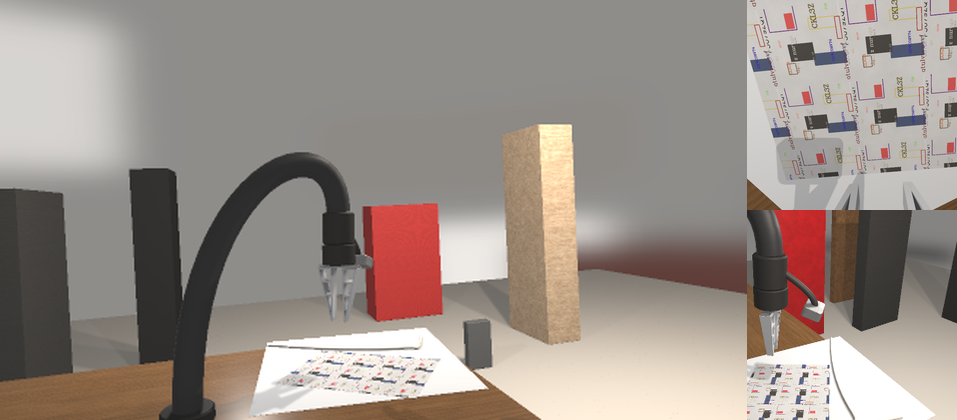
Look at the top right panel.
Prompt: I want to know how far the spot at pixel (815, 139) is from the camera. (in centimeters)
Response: Roughly 24.8 cm.

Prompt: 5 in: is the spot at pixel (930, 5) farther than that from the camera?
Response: yep

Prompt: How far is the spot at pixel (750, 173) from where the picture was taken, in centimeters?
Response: It's 27.4 cm away.

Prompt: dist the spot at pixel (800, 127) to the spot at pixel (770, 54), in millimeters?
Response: Around 79 mm.

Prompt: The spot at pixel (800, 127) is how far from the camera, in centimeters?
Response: Maybe 24.5 cm.

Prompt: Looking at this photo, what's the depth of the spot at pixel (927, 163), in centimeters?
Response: Roughly 24.5 cm.

